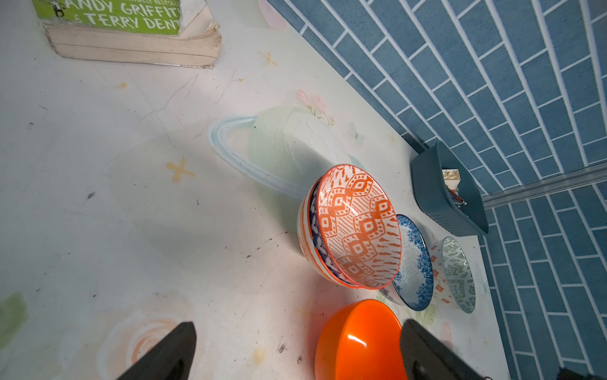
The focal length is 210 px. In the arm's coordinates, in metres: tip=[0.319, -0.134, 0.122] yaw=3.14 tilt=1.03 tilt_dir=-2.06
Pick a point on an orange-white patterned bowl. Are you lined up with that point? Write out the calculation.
Orange-white patterned bowl: at (359, 228)
Going straight down, the gripper lands at: (214, 311)
Gap right in the image ≈ 0.149 m
Gap up in the image ≈ 0.081 m
Image right, in the arm's axes = (cos(yaw), sin(yaw)) = (cos(3.14), sin(3.14)) = (-1.000, 0.002)
Image up, in the arm's axes = (-sin(yaw), cos(yaw)) = (-0.002, -1.000)
Move = gap right × image right + gap up × image up = 0.149 × (-1.000, 0.002) + 0.081 × (-0.002, -1.000) = (-0.149, -0.081) m
Goal = tip + move = (0.319, -0.134) + (-0.149, -0.081) = (0.170, -0.215) m
Length of the move = √((-0.149)² + (-0.081)²) = 0.170 m
Lined up (within 0.02 m)? 0.170 ≥ 0.02, so no
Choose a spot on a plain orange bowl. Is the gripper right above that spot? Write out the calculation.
Plain orange bowl: at (359, 341)
Going straight down, the gripper lands at: (214, 311)
Gap right in the image ≈ 0.162 m
Gap up in the image ≈ -0.035 m
Image right, in the arm's axes = (cos(yaw), sin(yaw)) = (cos(3.14), sin(3.14)) = (-1.000, 0.002)
Image up, in the arm's axes = (-sin(yaw), cos(yaw)) = (-0.002, -1.000)
Move = gap right × image right + gap up × image up = 0.162 × (-1.000, 0.002) + (-0.035) × (-0.002, -1.000) = (-0.162, 0.035) m
Goal = tip + move = (0.319, -0.134) + (-0.162, 0.035) = (0.157, -0.099) m
Length of the move = √((-0.162)² + 0.035²) = 0.166 m
Lined up (within 0.02 m)? 0.166 ≥ 0.02, so no
